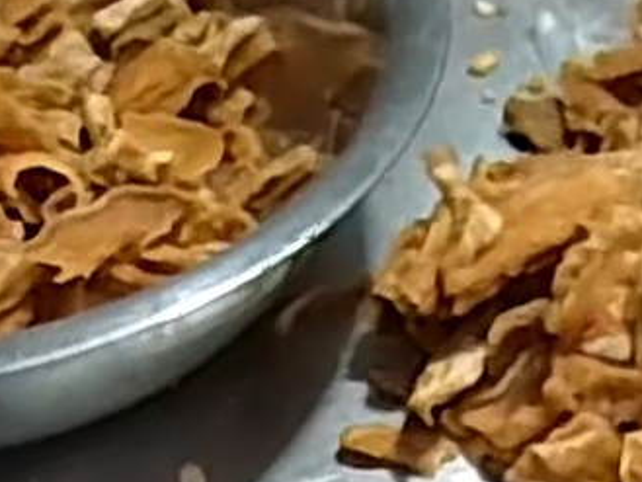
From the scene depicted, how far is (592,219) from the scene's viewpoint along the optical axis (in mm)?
479

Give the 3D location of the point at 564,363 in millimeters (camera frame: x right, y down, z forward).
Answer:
(74, 37, 468)

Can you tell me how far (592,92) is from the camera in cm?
59.8

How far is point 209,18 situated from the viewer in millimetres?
598

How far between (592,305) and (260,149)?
0.169 metres

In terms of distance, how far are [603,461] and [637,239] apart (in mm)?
68

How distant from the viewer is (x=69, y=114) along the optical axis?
0.551 metres

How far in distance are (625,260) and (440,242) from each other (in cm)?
6.0

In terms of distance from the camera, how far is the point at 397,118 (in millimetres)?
464

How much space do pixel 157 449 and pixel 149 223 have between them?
0.255 ft

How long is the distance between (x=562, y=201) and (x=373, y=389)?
89 mm

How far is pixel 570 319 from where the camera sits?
47.0 cm

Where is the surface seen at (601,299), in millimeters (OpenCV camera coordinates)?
(86, 18, 469)

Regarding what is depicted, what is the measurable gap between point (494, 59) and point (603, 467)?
9.12 inches

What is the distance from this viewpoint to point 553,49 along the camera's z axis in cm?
64.2

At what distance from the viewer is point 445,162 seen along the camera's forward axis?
506mm

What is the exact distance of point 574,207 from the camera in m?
0.485

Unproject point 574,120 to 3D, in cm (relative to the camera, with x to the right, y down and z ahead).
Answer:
(9.9, -4.7, 59.8)
